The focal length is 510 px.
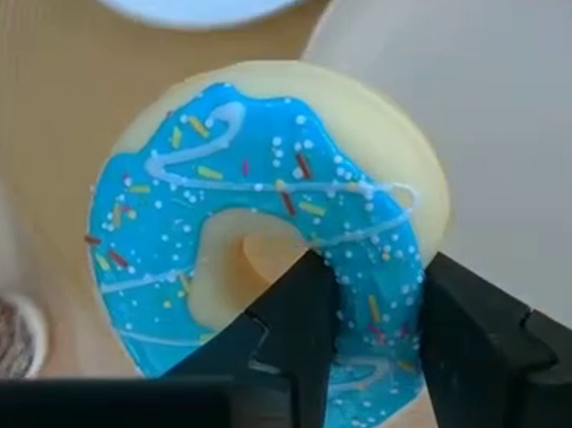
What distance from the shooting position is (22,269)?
0.926 ft

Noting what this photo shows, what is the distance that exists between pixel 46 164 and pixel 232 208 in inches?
8.61

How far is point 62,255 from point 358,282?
0.223 metres

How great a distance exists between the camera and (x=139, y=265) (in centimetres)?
10.2

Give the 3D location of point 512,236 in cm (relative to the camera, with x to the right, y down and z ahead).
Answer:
(9.3, 0.9, 20.1)

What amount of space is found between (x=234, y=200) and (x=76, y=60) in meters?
0.222

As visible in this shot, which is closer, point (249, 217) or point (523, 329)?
point (523, 329)

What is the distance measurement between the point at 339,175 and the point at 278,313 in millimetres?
26

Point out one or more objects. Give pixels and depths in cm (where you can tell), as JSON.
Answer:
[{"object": "iced ring wall", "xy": [375, 276]}, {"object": "blue-sprinkled donut", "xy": [257, 252], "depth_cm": 10.4}]

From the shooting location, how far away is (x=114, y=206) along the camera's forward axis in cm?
9.9

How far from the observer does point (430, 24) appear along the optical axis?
0.208m

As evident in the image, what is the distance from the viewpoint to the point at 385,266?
0.088 metres

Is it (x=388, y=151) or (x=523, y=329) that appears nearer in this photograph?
(x=523, y=329)

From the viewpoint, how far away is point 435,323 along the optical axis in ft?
0.283

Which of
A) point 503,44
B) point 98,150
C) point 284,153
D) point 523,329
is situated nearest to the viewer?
point 523,329

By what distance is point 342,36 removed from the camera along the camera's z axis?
0.685 feet

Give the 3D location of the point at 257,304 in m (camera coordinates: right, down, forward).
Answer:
(-0.004, 0.013, 0.078)

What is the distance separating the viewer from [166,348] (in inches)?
4.23
